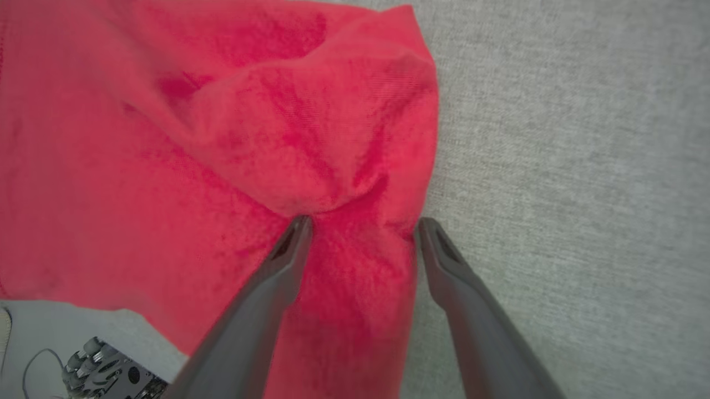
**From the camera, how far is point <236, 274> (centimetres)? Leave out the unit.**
11.9

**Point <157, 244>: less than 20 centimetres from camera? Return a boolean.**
true

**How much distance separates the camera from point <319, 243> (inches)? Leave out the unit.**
4.4

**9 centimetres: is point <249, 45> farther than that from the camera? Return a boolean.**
true

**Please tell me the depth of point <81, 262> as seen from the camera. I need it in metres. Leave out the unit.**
0.136

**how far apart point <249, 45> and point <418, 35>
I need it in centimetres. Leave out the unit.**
7.2

